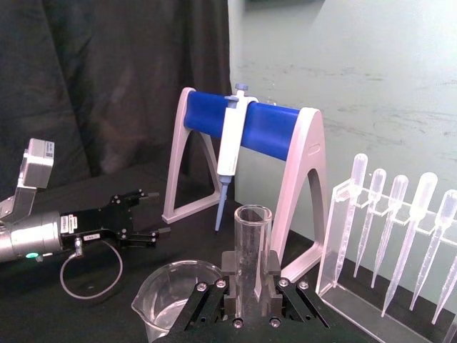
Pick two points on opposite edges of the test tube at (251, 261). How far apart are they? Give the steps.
Physical size ~ 1.6 cm
Edge pixels: (235, 261), (267, 261)
Apparent size = 267 - 235 = 32 px
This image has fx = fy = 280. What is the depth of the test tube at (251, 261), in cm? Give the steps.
Distance = focal length * physical size / apparent size = 280 * 1.6 / 32 = 14.0 cm
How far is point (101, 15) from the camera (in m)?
0.69
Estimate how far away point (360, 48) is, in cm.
64.2
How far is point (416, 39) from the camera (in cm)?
56.1
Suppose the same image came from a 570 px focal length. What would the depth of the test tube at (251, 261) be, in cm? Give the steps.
Distance = focal length * physical size / apparent size = 570 * 1.6 / 32 = 28.5 cm
